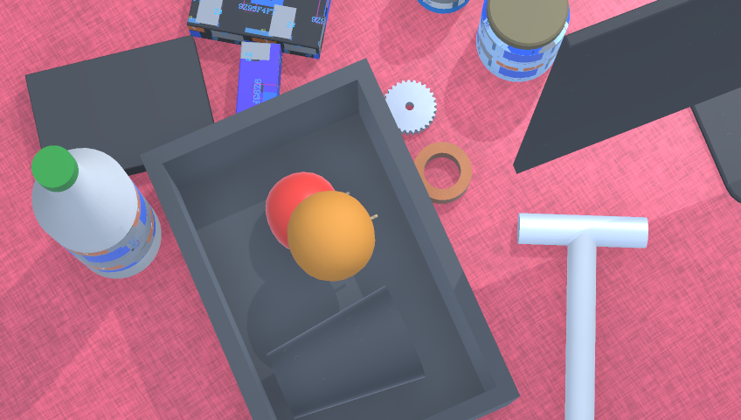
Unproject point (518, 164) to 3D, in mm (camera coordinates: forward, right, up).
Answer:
(1298, 114, 35)

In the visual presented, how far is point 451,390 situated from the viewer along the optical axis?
144.4cm

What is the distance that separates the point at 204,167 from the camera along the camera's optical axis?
143.5cm

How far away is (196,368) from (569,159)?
1.224 feet

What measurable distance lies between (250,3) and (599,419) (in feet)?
1.54

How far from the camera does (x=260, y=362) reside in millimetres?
1448

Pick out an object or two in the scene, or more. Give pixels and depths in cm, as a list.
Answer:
- hammer (581, 287): 143.6 cm

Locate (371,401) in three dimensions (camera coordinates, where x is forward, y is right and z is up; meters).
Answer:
(1.442, 0.001, -0.163)

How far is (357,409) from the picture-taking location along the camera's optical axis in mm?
1441

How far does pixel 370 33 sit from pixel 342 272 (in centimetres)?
25.7

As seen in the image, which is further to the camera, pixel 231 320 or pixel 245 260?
pixel 245 260

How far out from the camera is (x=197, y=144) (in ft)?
4.47

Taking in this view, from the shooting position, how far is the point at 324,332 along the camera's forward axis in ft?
4.55

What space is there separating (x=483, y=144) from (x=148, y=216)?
30.4 cm

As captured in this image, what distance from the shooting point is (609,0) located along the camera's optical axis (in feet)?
4.94

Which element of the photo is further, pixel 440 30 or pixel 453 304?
pixel 440 30

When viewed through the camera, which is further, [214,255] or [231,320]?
[214,255]

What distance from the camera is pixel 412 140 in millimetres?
1485
